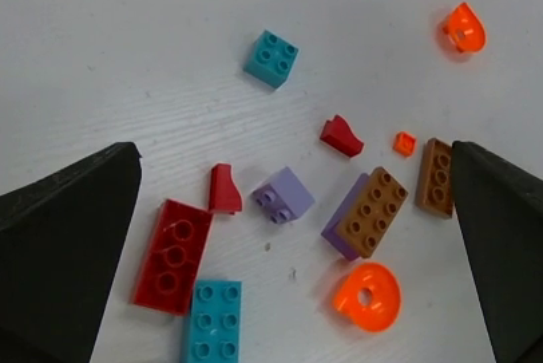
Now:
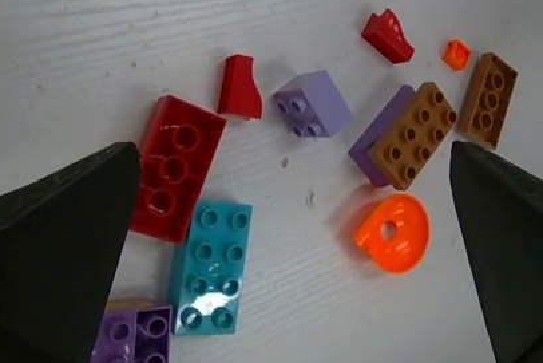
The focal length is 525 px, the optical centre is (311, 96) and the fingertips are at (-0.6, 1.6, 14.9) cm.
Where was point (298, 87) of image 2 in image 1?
[268, 182]
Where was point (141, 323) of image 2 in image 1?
out of view
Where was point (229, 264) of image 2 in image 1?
[226, 330]
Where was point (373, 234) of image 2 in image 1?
[350, 299]
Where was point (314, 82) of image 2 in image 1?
[279, 176]
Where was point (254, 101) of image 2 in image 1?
[235, 197]
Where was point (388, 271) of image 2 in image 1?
[369, 331]
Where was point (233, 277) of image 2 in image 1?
[230, 341]
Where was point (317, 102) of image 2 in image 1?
[283, 192]
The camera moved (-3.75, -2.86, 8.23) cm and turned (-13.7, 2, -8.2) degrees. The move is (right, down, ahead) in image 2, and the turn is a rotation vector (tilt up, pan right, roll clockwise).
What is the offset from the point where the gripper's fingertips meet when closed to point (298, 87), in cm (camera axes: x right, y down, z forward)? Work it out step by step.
Same point in image 1: (268, 182)
Lens distortion: small
With the camera's turn undone = (268, 182) rotated by (13.7, -2, 8.2) degrees = (247, 48)
Shift in x = 247 − 298 = -51 px
Pixels from centre = 247 − 311 = -64 px
Depth = (focal length × move right − pixels from centre × move ahead) ÷ shift = (525 × (-3.75) − (-64) × 8.23) ÷ (-51) = (-1968.75 − (-526.72)) ÷ (-51) = -1442.03 ÷ (-51) = 28.3 cm
Right of the camera = (x − centre x) × depth ÷ focal length = (298 − 311) × 28.3 ÷ 525 = -0.7 cm
Down from the camera = (y − centre y) × depth ÷ focal length = (87 − 96) × 28.3 ÷ 525 = -0.5 cm
Offset = (right, down, depth) − fingertips = (-0.7, -0.5, 28.3) − (-0.6, 1.6, 14.9) = (-0.1, -2.1, 13.4) cm
Between the fingers? no
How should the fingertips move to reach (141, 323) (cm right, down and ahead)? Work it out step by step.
Same point in image 1: out of view, so can't triangulate
Depth ≈ 23.8 cm
Right of the camera = (x − centre x) × depth ÷ focal length = (141 − 311) × 23.8 ÷ 525 = -7.7 cm
Down from the camera = (y − centre y) × depth ÷ focal length = (323 − 96) × 23.8 ÷ 525 = 10.3 cm
Offset = (right, down, depth) − fingertips = (-7.7, 10.3, 23.8) − (-0.6, 1.6, 14.9) = (-7.1, 8.7, 8.9) cm
Between the fingers? no
